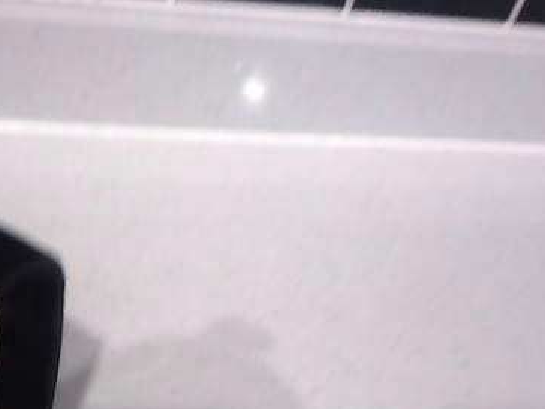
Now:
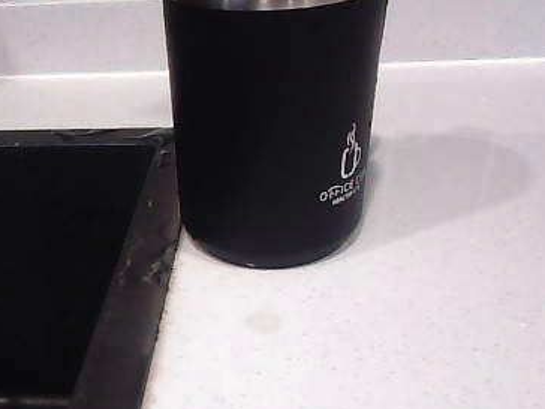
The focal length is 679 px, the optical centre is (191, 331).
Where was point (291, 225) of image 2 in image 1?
out of view
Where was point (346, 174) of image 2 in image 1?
out of view
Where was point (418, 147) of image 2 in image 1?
[159, 379]
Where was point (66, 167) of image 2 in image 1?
out of view
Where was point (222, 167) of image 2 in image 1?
out of view
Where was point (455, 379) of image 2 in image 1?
out of view
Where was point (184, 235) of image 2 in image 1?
out of view
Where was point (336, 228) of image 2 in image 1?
out of view
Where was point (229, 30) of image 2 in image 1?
out of view
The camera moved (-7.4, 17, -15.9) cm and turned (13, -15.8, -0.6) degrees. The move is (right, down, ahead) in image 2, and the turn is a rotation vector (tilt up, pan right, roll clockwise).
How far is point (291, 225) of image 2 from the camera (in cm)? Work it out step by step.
In image 1: out of view, so can't triangulate
Estimated depth ~ 27.4 cm
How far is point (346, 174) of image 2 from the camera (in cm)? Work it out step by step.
In image 1: out of view, so can't triangulate
Estimated depth ~ 27.0 cm
